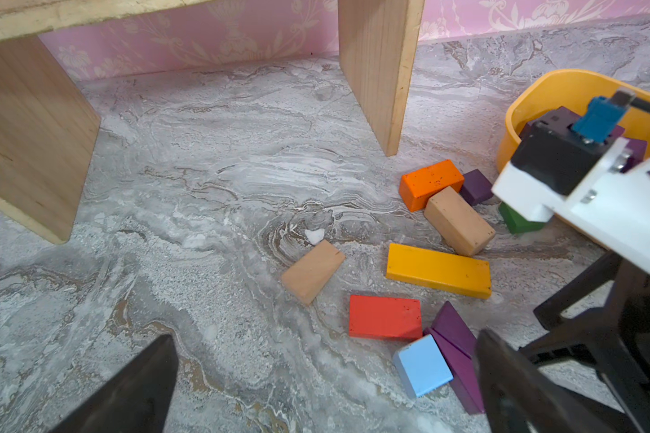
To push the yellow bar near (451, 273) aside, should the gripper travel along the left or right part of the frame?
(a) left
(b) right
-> b
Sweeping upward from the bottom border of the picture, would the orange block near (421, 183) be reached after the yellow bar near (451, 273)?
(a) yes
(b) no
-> a
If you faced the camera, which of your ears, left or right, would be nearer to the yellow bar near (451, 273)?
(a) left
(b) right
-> a
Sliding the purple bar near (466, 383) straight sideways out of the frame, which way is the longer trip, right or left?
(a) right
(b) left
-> b
